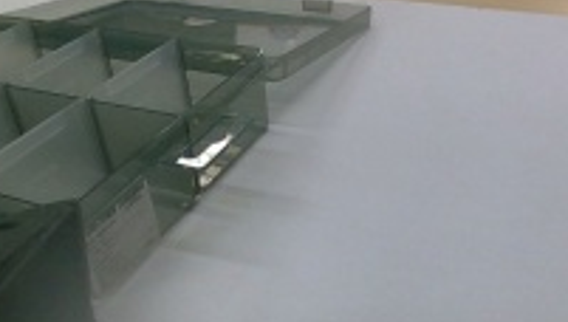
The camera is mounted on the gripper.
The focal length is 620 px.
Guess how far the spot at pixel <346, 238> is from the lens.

23.1 cm

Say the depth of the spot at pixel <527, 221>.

22.7 cm

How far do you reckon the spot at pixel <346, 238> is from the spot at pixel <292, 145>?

7.2 cm

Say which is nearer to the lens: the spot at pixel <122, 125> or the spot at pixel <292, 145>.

The spot at pixel <122, 125>

